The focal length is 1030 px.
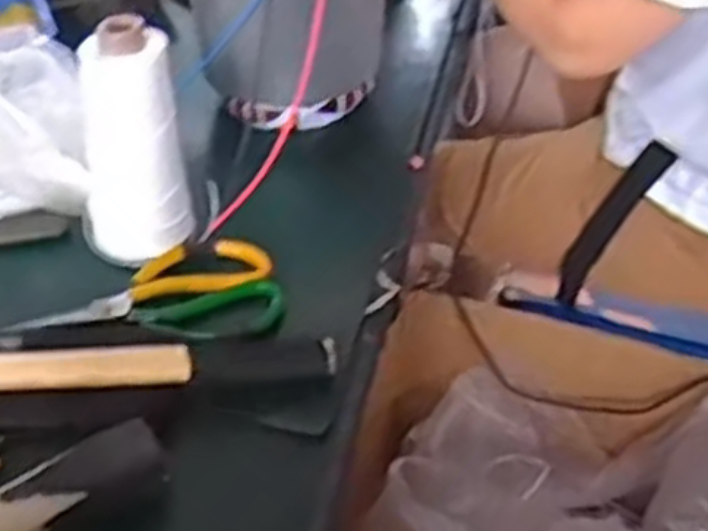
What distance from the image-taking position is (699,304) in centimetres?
112.6

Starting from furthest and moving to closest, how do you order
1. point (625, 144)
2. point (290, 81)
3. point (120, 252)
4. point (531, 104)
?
point (531, 104) > point (625, 144) > point (290, 81) > point (120, 252)

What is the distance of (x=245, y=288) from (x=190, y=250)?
6.5 cm

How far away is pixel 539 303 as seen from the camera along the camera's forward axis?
1.198 m

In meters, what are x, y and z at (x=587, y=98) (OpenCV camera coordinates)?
(0.272, -0.201, 1.286)

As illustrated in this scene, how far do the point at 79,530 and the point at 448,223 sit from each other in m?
0.762

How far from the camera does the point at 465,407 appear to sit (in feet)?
4.027

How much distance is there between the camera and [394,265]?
0.743 meters

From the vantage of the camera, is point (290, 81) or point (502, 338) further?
point (502, 338)

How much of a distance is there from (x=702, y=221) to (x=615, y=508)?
34.7cm

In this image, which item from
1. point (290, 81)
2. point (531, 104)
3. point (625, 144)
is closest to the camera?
point (290, 81)

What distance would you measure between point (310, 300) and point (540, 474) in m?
0.441

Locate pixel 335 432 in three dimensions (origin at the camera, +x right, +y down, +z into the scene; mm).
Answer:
(-13, 97, 607)

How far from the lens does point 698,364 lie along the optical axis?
3.723 feet

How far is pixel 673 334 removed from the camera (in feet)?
3.803

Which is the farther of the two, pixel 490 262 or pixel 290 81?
pixel 490 262

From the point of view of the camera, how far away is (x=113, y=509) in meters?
0.543

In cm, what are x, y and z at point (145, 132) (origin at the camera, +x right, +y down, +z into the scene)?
(-14.2, -9.1, 68.3)

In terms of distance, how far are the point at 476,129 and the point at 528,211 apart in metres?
0.168

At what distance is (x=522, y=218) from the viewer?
116.9 cm

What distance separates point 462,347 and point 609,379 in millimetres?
158

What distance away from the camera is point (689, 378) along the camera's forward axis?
3.749 feet

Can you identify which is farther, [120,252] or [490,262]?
[490,262]
